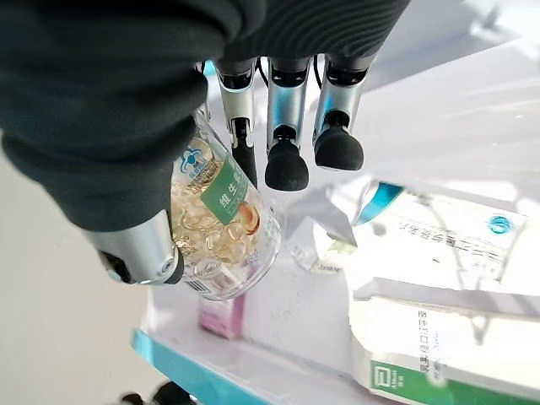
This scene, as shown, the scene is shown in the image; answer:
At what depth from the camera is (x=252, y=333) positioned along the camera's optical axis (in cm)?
32.4

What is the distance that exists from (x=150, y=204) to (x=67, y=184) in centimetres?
1.5

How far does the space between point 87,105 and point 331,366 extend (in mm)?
291

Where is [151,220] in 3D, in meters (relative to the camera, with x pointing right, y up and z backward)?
(-0.027, -0.004, -0.061)

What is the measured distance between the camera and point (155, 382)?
646 millimetres

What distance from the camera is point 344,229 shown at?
0.28 metres

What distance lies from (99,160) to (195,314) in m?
0.37

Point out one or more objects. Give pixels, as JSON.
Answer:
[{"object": "bottle", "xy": [220, 229]}, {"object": "printed leaflet", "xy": [439, 237]}]

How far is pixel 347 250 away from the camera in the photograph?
0.876ft

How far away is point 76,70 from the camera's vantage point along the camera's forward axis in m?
0.04

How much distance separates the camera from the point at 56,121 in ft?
0.14

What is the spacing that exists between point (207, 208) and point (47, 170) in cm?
5.2

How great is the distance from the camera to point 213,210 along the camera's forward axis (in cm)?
9.6

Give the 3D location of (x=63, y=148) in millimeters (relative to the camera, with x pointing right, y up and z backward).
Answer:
(-35, 9, -44)

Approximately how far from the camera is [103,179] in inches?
1.92
